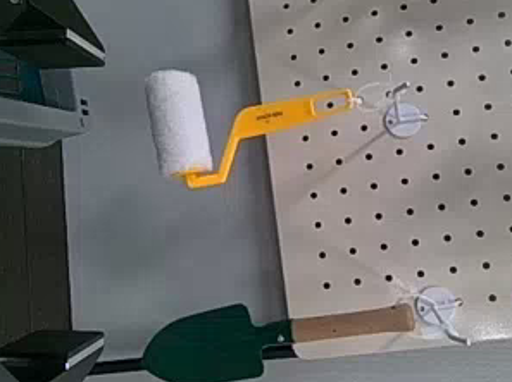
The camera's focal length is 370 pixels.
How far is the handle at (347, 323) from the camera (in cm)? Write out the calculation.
Physical size: about 8.8 cm
Opposite edges: (292, 329), (412, 317)
Apparent size = sqrt((412 - 292)^2 + (329 - 317)^2) = 121 px
Depth = focal length * physical size / apparent size = 370 * 8.8 / 121 = 26.9 cm
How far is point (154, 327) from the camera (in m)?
0.41
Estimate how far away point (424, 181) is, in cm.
34.6
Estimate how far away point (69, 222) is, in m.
0.44
